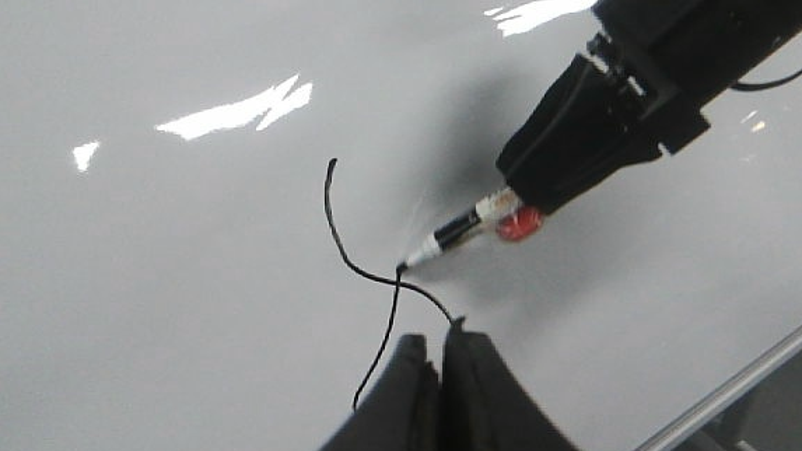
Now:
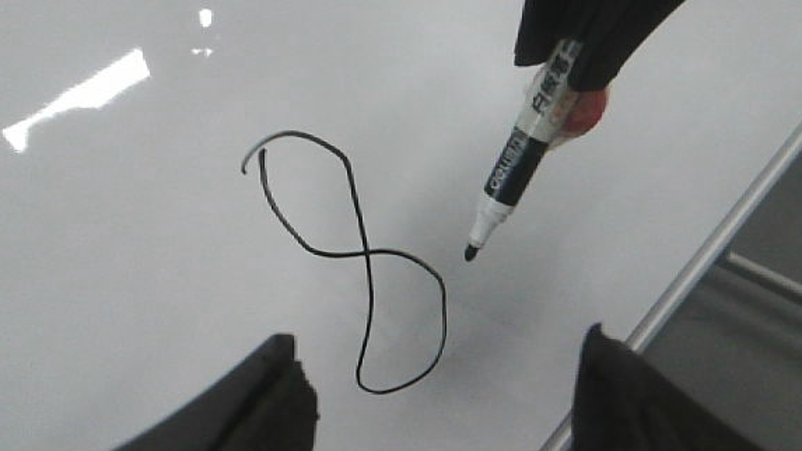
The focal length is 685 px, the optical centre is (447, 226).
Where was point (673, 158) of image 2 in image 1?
[706, 294]
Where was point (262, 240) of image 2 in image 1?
[308, 240]
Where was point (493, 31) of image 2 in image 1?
hidden
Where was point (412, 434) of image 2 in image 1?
out of view
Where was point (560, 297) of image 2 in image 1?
[567, 391]
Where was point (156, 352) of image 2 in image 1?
[182, 310]
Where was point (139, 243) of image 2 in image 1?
[202, 206]
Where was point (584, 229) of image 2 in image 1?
[606, 332]
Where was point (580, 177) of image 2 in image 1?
[613, 281]
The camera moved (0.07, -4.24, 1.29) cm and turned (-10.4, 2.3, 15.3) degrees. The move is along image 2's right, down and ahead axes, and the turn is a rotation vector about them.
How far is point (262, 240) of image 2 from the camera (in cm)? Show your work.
In image 1: (308, 240)
Lens distortion: small
Corrected for the turn = (308, 240) rotated by (10.4, -2.3, -15.3) degrees = (270, 157)
Disparity in y = 157 - 240 = -83 px
Pixels from centre = 157 - 226 = -69 px
Depth = (focal length * move down - pixels from centre * move ahead) / disparity = (685 * (-4.24) - (-69) * 1.29) / (-83) = (-2904.4 - (-89.01)) / (-83) = -2815.39 / (-83) = 33.9 cm
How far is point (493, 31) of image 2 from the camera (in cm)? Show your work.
In image 1: hidden, so can't triangulate
Estimated depth ≈ 40.8 cm
